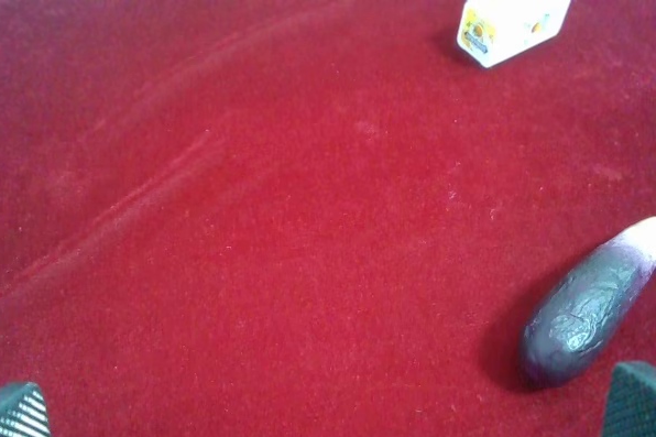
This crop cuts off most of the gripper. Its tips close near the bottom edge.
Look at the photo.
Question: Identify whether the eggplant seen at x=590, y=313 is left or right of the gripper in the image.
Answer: Right, judging by the image.

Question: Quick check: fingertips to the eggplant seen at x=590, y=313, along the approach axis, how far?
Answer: 8.9 inches from the fingertips.

